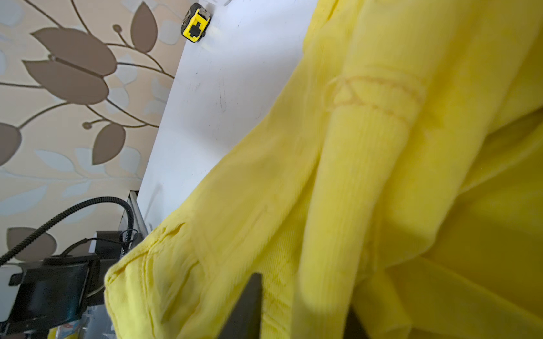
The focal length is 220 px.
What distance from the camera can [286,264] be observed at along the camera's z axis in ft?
0.426

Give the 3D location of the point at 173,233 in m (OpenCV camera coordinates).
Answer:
(-0.087, 0.053, 0.203)

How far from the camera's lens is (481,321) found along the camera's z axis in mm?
79

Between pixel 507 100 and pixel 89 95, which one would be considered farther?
pixel 89 95

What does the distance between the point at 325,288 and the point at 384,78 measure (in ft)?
0.219

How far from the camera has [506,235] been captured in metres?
0.078

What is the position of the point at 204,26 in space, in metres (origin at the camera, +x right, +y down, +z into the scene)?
(-0.131, -0.264, 0.433)

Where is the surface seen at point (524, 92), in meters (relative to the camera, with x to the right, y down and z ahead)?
(0.090, -0.025, 0.069)

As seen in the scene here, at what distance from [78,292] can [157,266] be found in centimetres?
15.5

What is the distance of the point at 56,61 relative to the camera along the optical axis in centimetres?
52.3

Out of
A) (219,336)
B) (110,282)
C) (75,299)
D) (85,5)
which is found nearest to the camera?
(219,336)

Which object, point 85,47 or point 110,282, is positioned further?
point 85,47

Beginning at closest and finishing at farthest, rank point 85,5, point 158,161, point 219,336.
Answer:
point 219,336 < point 158,161 < point 85,5

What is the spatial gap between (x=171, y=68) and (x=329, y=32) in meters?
0.652

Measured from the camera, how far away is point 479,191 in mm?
82

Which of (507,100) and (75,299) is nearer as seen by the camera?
(507,100)

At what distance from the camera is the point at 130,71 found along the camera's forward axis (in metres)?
0.609

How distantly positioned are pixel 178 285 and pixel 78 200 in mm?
587

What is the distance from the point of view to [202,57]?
413 millimetres

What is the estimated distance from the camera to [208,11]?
436 mm

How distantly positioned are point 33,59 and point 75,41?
87 millimetres

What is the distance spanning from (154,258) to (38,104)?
558 mm

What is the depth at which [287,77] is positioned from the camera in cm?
21.5
